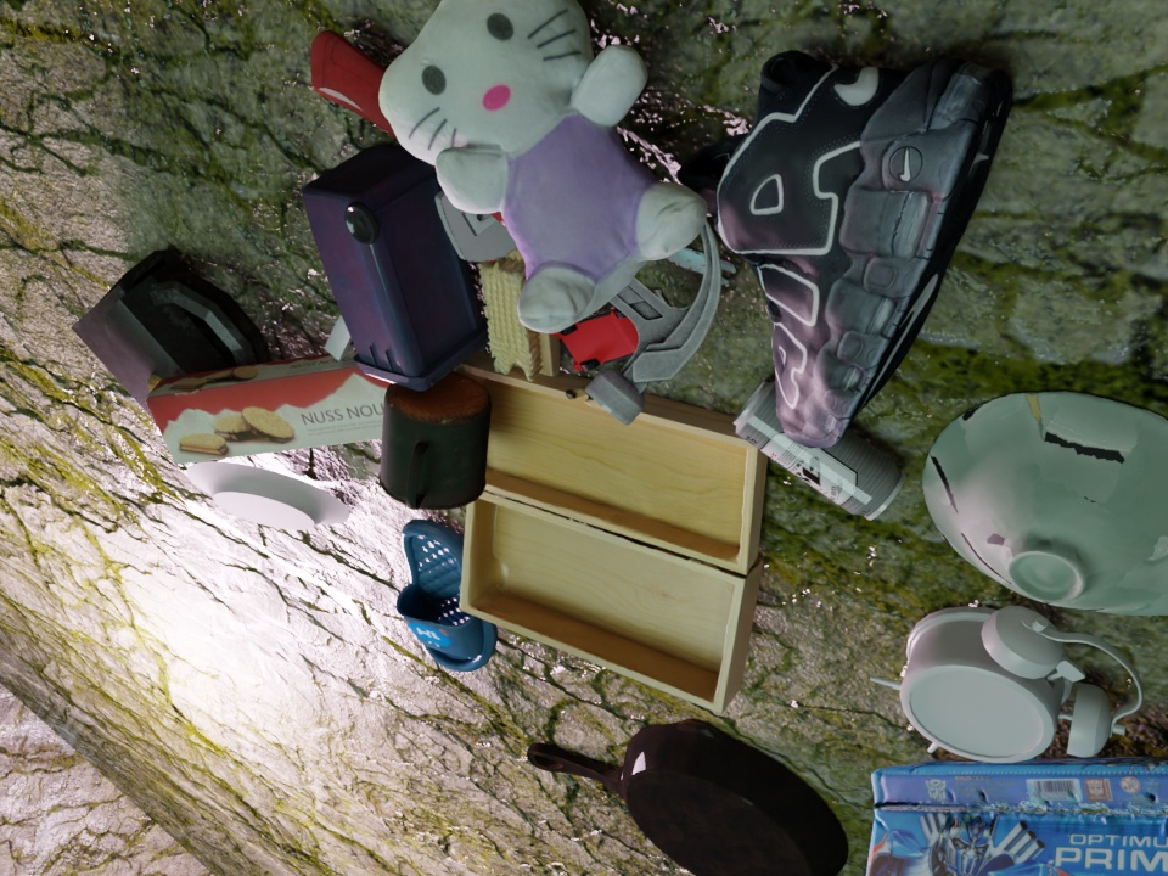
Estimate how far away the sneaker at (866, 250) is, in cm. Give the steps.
Opposite edges: (814, 56), (814, 448)
Real size parallel to the image plane ≈ 21.9 cm
Apparent size = 448 − 56 = 392 px
Focal length ≈ 1120 px
Distance from the camera = focal length × real size ÷ apparent size = 1120 × 21.9 ÷ 392 = 62.6 cm
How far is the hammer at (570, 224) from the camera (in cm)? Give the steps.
Opposite edges: (317, 33), (643, 405)
Real size parallel to the image plane ≈ 31.4 cm
Apparent size = √((643 − 317)² + (405 − 33)²) = 495 px
Distance from the camera = focal length × real size ÷ apparent size = 1120 × 31.4 ÷ 495 = 71.0 cm
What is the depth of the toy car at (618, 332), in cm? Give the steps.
Opposite edges: (568, 368), (664, 300)
Real size parallel to the image plane ≈ 8.2 cm
Apparent size = √((664 − 568)² + (368 − 300)²) = 118 px
Distance from the camera = focal length × real size ÷ apparent size = 1120 × 8.2 ÷ 118 = 77.8 cm
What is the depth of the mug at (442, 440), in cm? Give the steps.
Opposite edges: (451, 372), (451, 508)
Real size parallel to the image plane ≈ 10.3 cm
Apparent size = 508 − 372 = 136 px
Distance from the camera = focal length × real size ÷ apparent size = 1120 × 10.3 ÷ 136 = 84.8 cm
